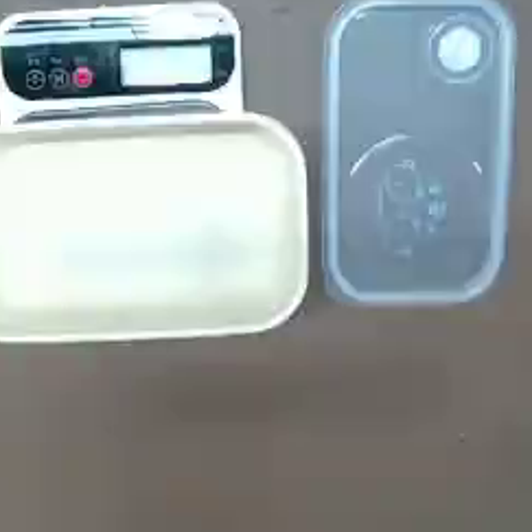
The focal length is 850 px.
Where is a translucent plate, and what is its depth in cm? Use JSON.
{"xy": [421, 149], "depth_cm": 53.0}
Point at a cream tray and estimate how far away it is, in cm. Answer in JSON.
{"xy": [123, 226], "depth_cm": 50.3}
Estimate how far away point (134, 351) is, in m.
0.57
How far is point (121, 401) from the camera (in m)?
0.58
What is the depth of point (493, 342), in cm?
56.2
